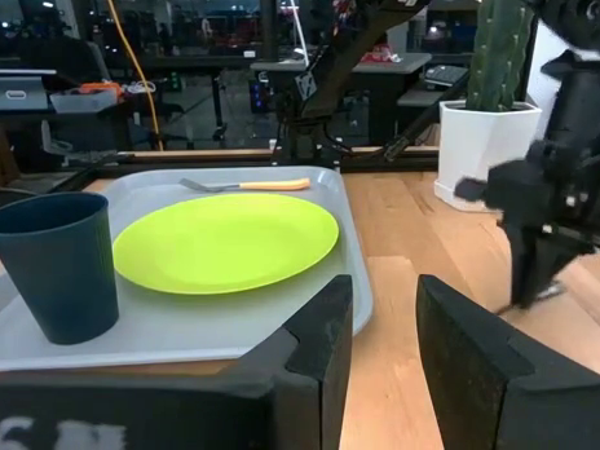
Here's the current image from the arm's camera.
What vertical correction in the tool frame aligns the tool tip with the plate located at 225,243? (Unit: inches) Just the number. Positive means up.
-5.4
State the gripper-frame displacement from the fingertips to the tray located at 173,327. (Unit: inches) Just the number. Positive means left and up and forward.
6.1, -5.9, 8.1
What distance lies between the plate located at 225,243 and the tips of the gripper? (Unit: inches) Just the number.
16.1
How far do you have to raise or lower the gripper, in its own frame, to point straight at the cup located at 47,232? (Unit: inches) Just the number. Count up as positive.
-1.9
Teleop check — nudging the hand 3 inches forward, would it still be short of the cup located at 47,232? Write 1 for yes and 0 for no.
1
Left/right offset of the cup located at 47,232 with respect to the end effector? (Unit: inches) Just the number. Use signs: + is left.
8.5
